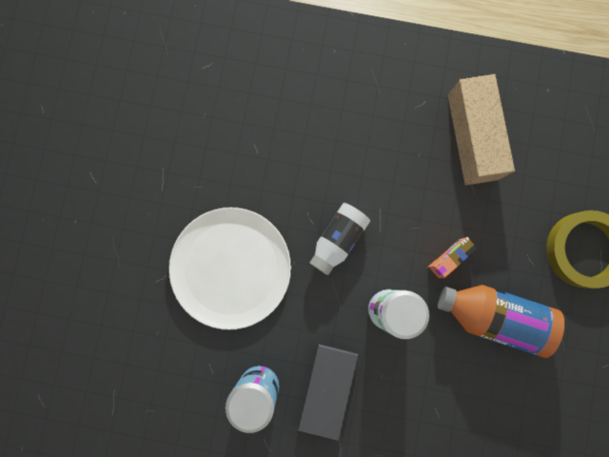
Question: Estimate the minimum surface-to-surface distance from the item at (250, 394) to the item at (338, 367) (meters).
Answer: around 0.036 metres

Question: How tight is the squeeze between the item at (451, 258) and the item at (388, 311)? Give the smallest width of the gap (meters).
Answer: around 0.054 metres

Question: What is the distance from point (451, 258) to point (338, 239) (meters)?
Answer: around 0.150 metres

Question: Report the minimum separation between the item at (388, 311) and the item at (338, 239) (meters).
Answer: around 0.063 metres

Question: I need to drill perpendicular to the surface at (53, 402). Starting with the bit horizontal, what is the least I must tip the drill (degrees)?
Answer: around 90°

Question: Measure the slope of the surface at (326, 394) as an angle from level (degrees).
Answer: around 0°

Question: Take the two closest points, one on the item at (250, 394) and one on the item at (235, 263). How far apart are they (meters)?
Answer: around 0.054 metres

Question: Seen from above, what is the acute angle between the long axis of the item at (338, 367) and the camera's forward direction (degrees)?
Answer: around 13°

